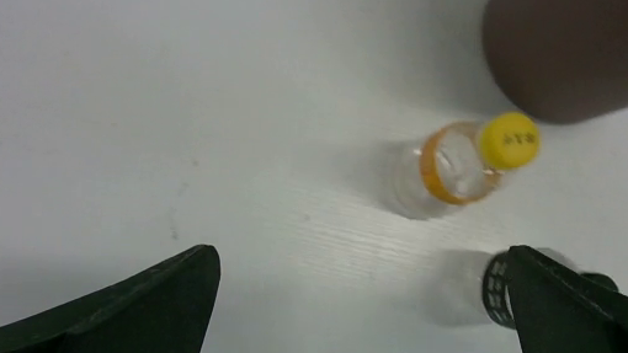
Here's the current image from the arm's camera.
Sideways distance, fingertips to the yellow cap at (x=509, y=135)? Reply in plain English. -> The TCP must translate sideways to align with the yellow cap at (x=509, y=135), by 79 mm to the right.
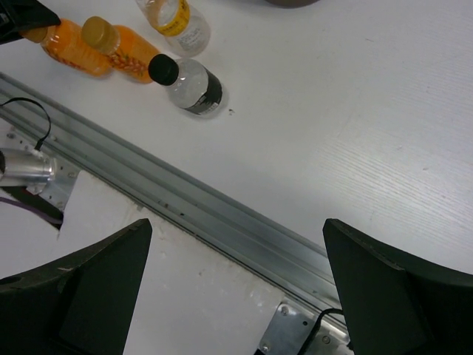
Sideways distance, fingertips to the orange bottle at (x=130, y=53)? Reply in plain English. -> The TCP must translate sideways to align with the orange bottle at (x=130, y=53), by 149 mm to the left.
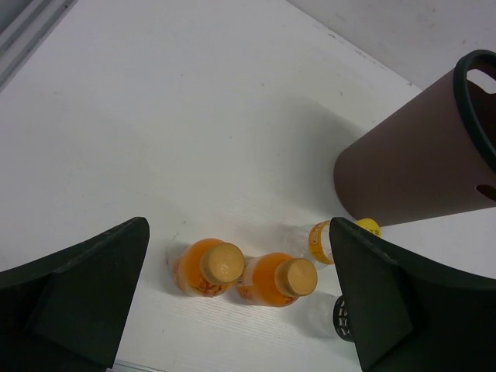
Sideways distance, fingertips to the brown bin at (x=424, y=164)? Reply in plain English. -> The TCP must translate sideways to align with the brown bin at (x=424, y=164), by 216 mm to the right.
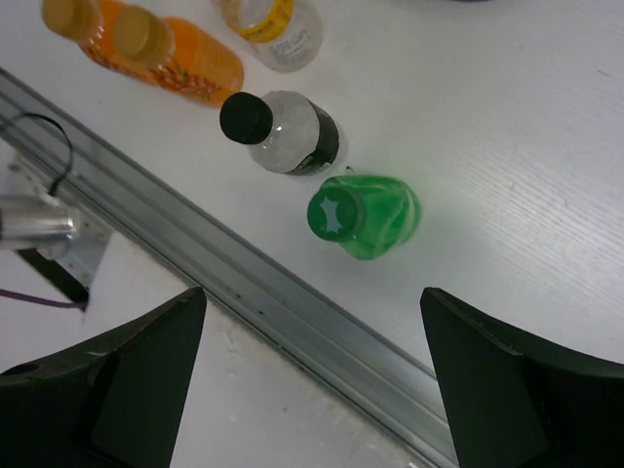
Sideways distance, fingertips to the yellow cap at (x=68, y=19)? Reply in plain English. -> The TCP must translate sideways to align with the yellow cap at (x=68, y=19), by 200 mm to the left.
